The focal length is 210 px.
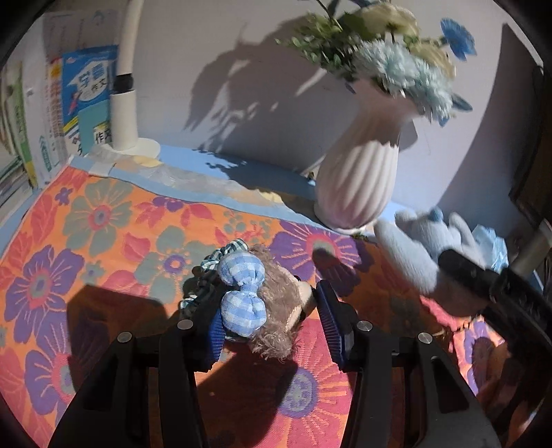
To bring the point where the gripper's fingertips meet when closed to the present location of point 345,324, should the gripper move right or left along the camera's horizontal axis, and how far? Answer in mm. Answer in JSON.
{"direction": "right", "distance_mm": 30}

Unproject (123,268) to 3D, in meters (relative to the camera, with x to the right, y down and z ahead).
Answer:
(-0.125, 0.032, 0.141)

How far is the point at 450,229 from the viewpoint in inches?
6.03

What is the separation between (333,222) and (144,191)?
0.735 ft

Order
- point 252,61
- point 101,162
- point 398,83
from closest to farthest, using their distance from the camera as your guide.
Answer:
point 398,83, point 101,162, point 252,61

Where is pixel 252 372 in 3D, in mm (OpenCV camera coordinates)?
(-14, 92, 115)

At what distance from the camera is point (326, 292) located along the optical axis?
0.105 m

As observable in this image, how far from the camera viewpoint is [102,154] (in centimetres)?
23.1

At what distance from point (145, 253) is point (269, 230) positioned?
0.403 ft

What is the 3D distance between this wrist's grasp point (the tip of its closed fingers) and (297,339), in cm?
4.8

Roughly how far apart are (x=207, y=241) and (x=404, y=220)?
20.0cm

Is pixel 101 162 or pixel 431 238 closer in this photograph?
pixel 431 238

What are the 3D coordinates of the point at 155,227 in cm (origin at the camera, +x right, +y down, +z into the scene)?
(-11.3, -0.2, 18.1)

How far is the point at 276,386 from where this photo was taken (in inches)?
4.31

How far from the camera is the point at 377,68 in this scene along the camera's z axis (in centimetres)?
11.8

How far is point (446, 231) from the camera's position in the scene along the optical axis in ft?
0.493

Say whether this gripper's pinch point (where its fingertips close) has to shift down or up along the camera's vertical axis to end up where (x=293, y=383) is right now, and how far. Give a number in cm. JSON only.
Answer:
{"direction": "down", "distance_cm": 6.6}

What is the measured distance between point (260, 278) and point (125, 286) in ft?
0.382

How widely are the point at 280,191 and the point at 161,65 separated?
304 mm

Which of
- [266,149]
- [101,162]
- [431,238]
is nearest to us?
[431,238]

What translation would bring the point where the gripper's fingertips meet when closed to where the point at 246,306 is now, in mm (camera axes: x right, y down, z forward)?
(-12, -1, -42)

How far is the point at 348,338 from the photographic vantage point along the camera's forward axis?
71 millimetres

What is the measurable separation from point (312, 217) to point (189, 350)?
21.2 cm

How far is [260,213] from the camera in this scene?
0.767 ft

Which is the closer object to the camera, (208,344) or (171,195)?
(208,344)

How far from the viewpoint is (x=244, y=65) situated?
0.244m

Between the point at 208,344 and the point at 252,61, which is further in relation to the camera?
the point at 252,61
